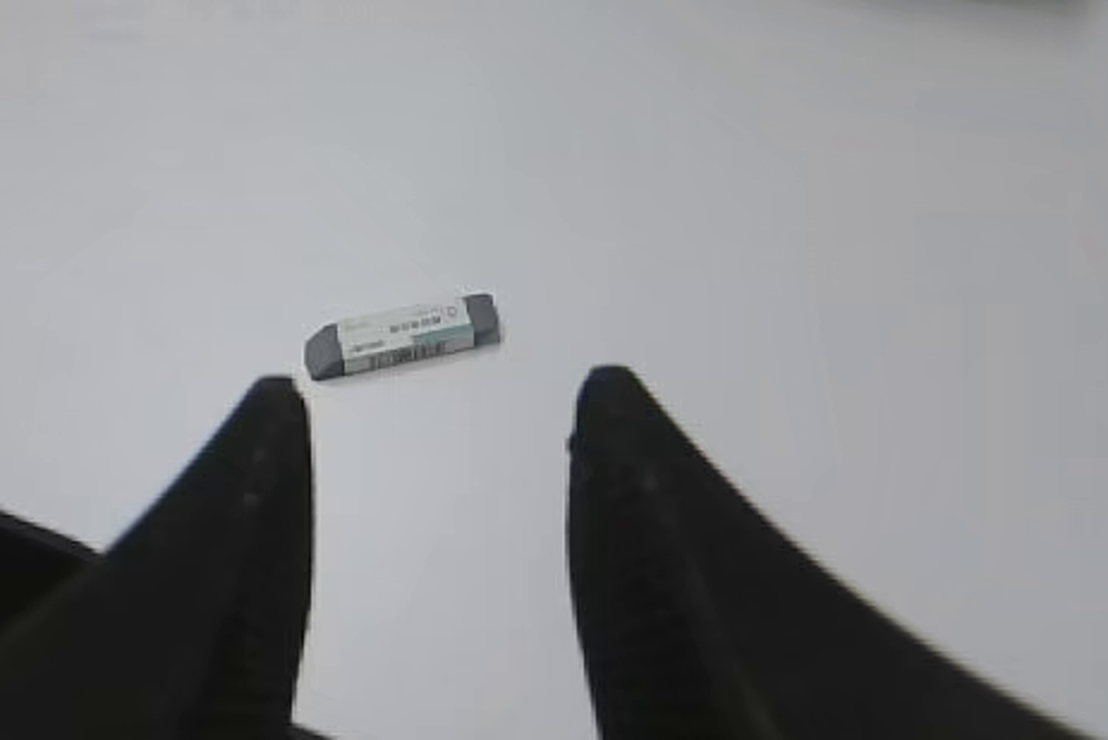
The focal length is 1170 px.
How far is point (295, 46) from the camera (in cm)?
47.1
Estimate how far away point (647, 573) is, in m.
0.089
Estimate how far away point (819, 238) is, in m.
0.417
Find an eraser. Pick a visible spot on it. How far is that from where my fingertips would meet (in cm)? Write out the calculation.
Where the fingertips would meet: at (447, 468), depth ≈ 12.1 cm
Eraser: at (403, 336), depth ≈ 37.9 cm
Ahead = object depth − fingertip depth = 37.9 − 12.1 = 25.8 cm
Right of the fingertips ≈ -1.7 cm
Down from the fingertips ≈ 1.2 cm
Straight-line distance = √(ahead² + right² + down²) = √(25.8² + (-1.7)² + 1.2²) = 25.9 cm
